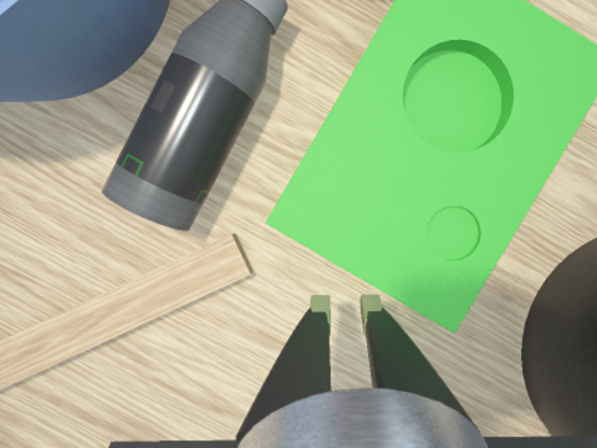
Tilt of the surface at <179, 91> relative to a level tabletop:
8 deg
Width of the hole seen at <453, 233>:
2.6 cm
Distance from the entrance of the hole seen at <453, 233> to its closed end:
0.4 cm
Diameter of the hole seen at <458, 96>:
5.2 cm
